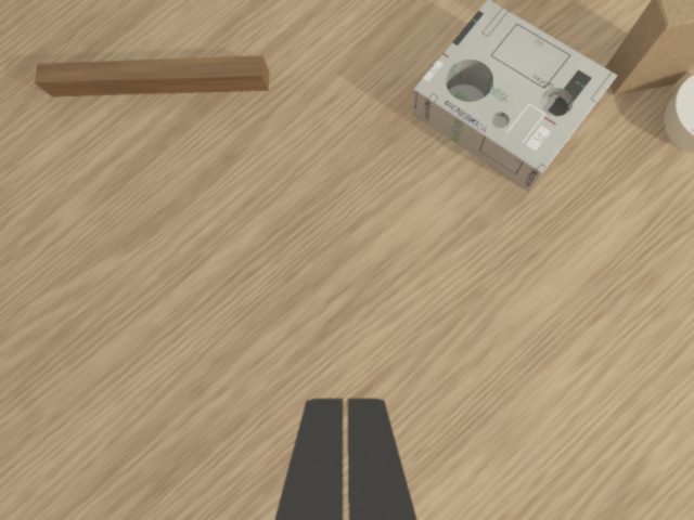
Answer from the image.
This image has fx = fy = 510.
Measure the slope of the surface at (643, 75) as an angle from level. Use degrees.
90°
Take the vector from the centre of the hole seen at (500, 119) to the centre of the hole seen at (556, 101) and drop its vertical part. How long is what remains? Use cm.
3 cm
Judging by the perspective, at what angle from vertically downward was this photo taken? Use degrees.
13°
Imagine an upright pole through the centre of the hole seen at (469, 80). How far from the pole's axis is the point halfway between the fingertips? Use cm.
16 cm
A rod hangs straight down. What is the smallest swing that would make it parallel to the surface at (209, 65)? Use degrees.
90°
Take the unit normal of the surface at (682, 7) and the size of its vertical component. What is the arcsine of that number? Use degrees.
90°
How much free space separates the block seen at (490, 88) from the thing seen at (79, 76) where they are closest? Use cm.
8 cm
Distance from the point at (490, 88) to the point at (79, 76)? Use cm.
23 cm
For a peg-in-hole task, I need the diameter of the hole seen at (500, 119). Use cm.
1 cm
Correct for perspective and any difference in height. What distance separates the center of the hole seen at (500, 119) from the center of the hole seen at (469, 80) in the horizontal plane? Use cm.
3 cm
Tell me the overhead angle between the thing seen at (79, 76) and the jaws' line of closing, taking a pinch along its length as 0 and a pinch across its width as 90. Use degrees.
2°
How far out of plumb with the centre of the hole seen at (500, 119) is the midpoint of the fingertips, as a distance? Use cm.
14 cm
